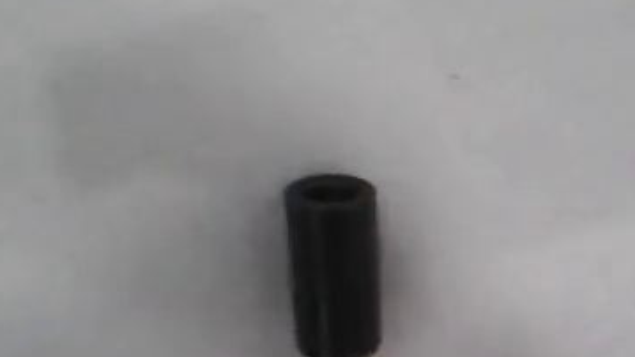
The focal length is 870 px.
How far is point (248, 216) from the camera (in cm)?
18.3
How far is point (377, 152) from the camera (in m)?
0.185
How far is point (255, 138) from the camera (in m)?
0.177
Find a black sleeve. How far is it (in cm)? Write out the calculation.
Position in the image: (335, 267)
Edge pixels: (289, 273), (379, 265)
Size in the image = sqrt((379 - 289)^2 + (273 - 265)^2) = 90 px
Real size ≈ 1.8 cm
Depth = focal length * real size / size in the image = 870 * 1.8 / 90 = 17.4 cm
